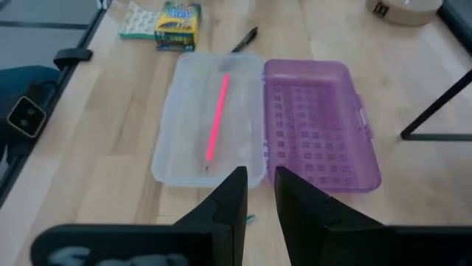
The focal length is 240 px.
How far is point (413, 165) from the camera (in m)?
0.322
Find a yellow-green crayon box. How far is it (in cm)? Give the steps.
Pixel: (175, 30)
Endpoints: (156, 25), (198, 26)
Size in pixels = sqrt((198 - 156)^2 + (26 - 25)^2) = 42 px
Actual size: about 7.7 cm
Distance = focal length * actual size / size in pixels = 240 * 7.7 / 42 = 44.0 cm
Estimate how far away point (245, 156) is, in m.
0.321
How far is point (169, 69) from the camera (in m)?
0.412
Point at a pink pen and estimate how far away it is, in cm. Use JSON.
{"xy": [214, 136], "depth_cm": 33.5}
